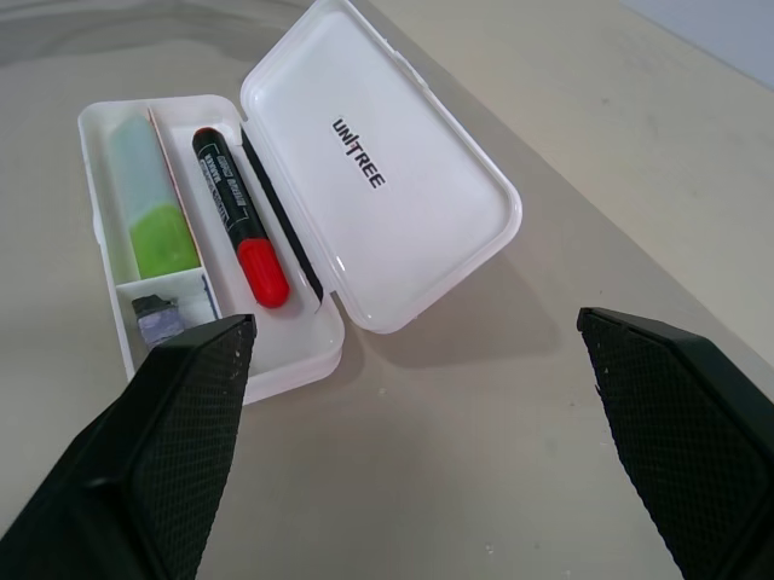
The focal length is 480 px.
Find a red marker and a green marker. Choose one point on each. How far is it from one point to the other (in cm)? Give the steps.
Red marker: at (237, 216), depth ≈ 23.5 cm
Green marker: at (148, 209), depth ≈ 22.3 cm
Difference in the image plane ≈ 3.9 cm
Depth difference = 23.5 - 22.3 = 1.2 cm
Total distance = √(difference in the image plane² + depth difference²) = √(3.9² + 1.2²) = 4.1 cm
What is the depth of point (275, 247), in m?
0.249
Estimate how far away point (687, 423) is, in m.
0.068
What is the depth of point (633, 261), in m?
0.308
